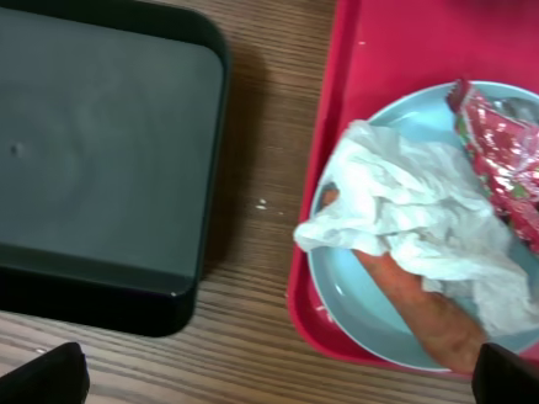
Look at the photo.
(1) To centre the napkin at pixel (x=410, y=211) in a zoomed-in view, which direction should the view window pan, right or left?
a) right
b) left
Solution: a
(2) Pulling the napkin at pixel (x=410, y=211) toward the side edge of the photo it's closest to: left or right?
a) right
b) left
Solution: a
